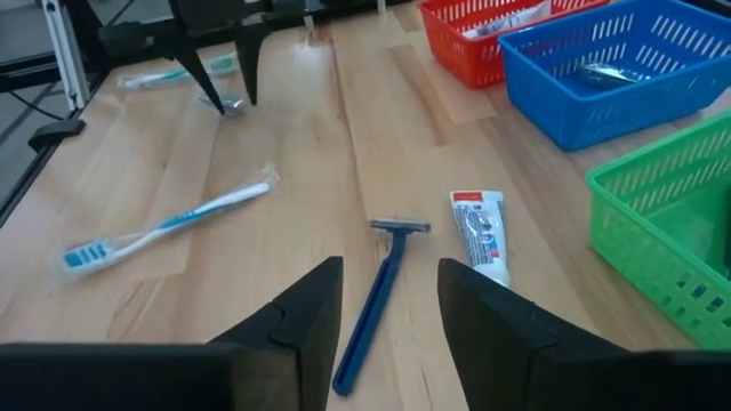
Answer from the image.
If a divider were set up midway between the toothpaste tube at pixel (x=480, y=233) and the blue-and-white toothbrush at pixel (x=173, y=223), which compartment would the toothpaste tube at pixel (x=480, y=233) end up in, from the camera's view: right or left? right
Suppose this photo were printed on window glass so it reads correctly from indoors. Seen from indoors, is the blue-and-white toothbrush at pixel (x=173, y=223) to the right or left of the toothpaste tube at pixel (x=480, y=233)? left
